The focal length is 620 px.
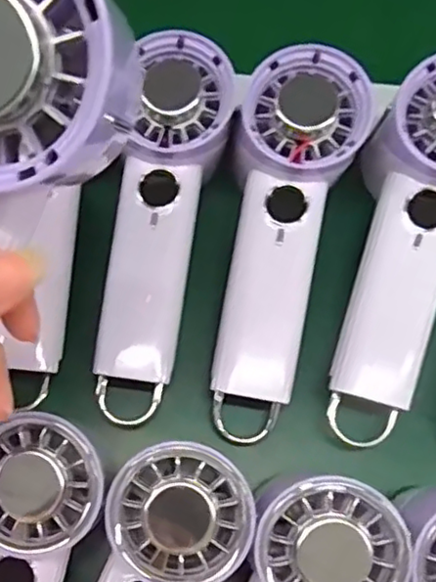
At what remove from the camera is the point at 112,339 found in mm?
320

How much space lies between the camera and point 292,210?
33.3 cm

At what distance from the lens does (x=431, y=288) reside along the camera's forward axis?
33.5 cm

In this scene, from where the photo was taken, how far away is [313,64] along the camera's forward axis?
1.126ft

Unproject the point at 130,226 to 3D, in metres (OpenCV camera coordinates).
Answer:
(-0.047, -0.032, 0.329)

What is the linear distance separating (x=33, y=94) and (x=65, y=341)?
0.614 ft

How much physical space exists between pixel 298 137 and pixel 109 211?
0.101 metres

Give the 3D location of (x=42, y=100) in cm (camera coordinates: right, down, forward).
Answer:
(-4.4, -4.7, 15.9)

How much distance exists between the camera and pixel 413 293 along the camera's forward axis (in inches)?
13.16

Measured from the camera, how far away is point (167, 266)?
0.329m

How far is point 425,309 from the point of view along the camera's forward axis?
1.097 ft

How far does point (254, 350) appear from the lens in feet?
1.051

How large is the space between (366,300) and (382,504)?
110 millimetres

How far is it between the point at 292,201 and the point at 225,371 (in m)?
0.092

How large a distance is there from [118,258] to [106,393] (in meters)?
0.071

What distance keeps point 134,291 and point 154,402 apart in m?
0.058

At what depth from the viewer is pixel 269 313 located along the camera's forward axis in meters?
0.323

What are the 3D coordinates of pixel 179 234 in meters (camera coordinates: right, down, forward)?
(-0.022, -0.028, 0.332)
